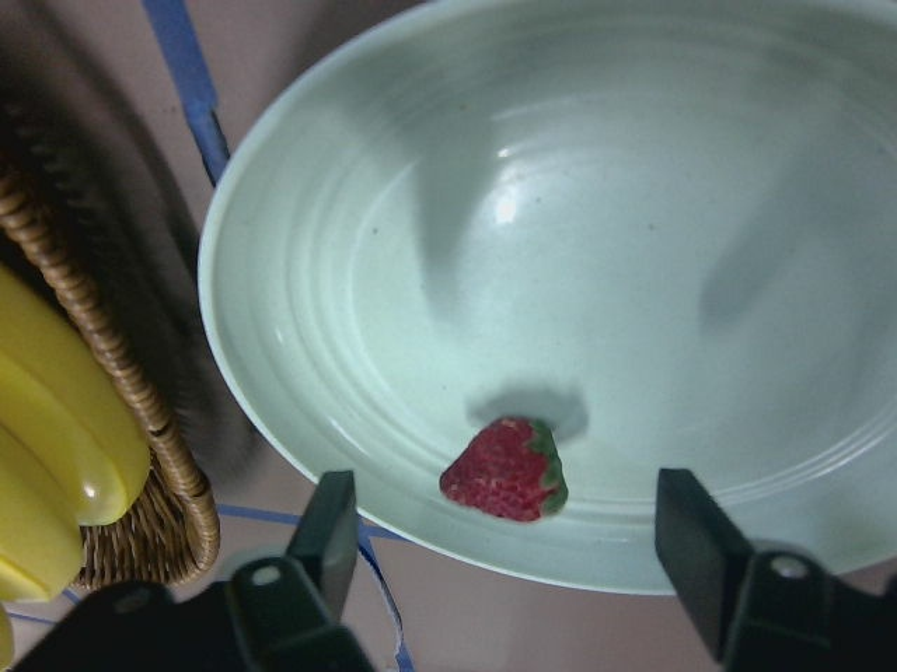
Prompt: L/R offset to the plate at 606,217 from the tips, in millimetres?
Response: right by 21 millimetres

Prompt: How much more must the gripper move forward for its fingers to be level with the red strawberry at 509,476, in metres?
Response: ~0.028 metres

